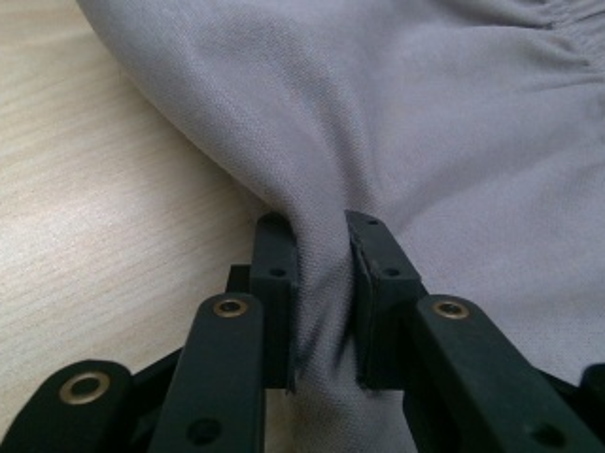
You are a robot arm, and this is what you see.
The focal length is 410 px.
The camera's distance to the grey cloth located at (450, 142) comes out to 140 mm.
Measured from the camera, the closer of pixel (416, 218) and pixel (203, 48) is pixel (203, 48).
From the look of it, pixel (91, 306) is 107 mm from the camera.
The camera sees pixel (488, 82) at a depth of 170 mm.
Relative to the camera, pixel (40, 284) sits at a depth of 107 mm.
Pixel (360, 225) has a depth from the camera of 98 mm.
